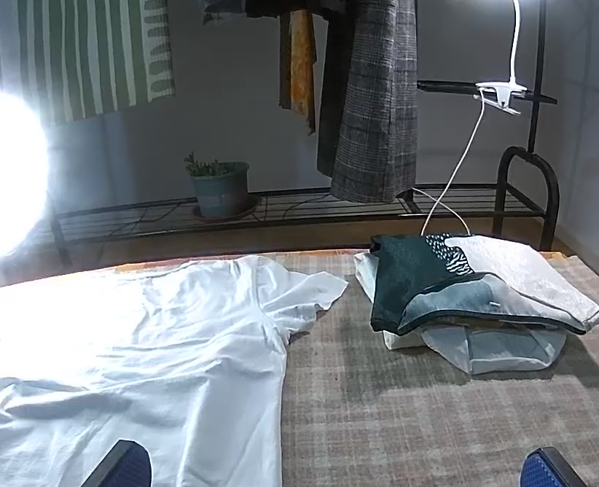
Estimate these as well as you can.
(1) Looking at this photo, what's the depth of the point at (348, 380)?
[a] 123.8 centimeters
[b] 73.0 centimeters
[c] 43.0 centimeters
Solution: [c] 43.0 centimeters
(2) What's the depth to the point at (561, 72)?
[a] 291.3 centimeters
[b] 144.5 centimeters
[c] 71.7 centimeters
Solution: [b] 144.5 centimeters
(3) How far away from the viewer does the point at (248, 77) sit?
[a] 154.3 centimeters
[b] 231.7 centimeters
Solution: [a] 154.3 centimeters
